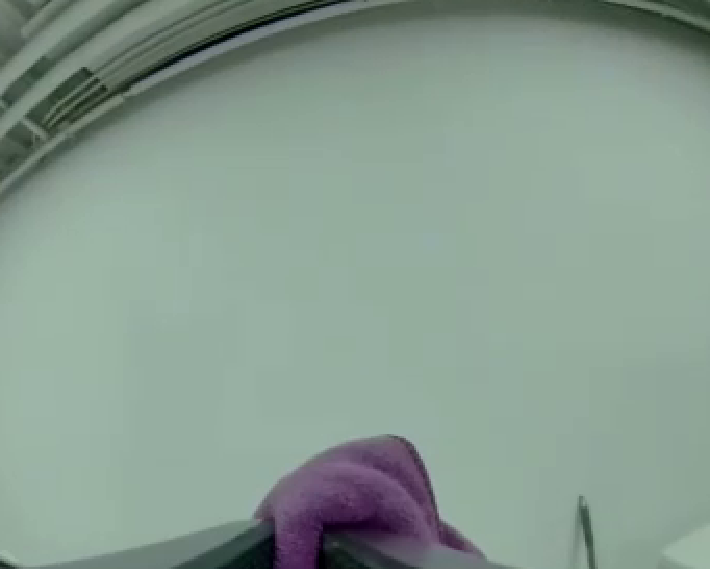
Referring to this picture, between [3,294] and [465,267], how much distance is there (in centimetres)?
206.9

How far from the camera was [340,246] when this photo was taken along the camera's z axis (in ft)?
2.908

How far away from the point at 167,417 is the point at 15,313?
111.1 cm

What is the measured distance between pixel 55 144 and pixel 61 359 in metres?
1.234

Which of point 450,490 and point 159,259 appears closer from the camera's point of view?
point 450,490

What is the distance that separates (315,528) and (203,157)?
1.256 metres

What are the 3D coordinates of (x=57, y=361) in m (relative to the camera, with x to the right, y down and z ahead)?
(-1.143, 0.236, 0.859)

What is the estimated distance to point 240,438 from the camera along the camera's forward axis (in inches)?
28.45

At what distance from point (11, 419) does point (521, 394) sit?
1.930 metres

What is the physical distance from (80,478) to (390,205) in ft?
4.518

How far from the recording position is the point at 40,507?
2.098 feet

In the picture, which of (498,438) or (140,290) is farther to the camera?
(140,290)

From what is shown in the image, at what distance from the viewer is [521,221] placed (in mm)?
866

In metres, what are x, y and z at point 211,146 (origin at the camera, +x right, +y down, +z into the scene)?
(-0.502, -0.531, 1.086)

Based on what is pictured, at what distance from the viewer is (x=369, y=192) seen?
36.89 inches

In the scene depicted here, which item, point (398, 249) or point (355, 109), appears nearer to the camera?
point (398, 249)

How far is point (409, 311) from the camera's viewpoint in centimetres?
80.6

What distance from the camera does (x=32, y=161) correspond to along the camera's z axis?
123.4 cm

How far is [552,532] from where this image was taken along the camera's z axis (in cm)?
57.6

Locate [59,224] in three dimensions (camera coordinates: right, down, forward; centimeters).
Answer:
(-133.1, -37.2, 110.4)

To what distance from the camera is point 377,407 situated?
728mm
